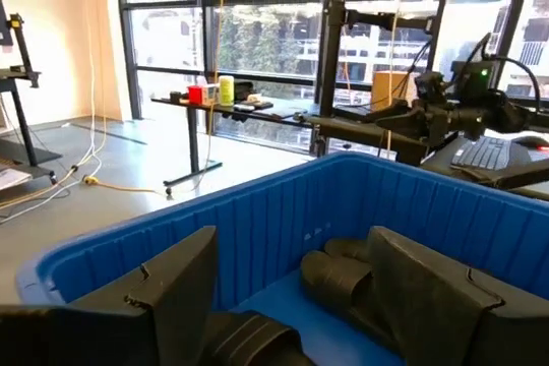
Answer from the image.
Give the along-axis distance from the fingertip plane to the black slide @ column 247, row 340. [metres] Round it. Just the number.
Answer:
0.21
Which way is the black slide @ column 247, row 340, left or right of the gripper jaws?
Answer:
left
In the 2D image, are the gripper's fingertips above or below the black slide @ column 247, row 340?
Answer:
above
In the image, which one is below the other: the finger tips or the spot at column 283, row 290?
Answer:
the spot at column 283, row 290
